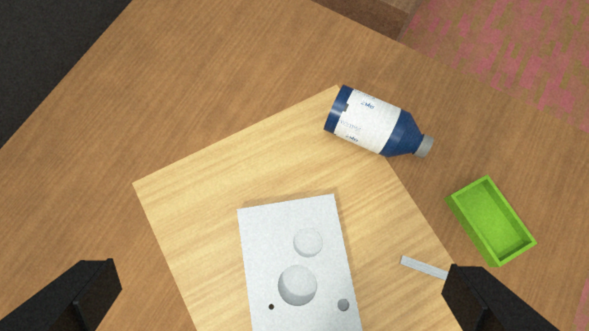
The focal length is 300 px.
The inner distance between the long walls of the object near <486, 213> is 5.2 centimetres.
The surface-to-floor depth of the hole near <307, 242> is 0.6 centimetres.
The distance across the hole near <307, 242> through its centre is 3.7 centimetres.
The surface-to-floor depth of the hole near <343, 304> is 1.0 centimetres.
